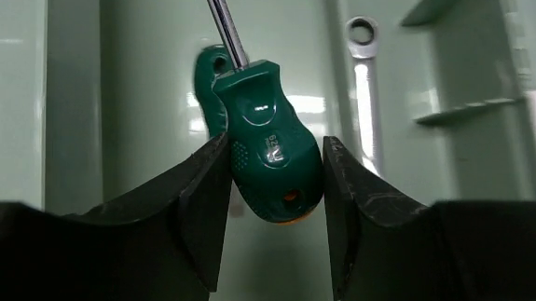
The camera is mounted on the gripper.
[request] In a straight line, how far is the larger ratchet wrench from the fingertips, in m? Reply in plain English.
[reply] 0.248 metres away.
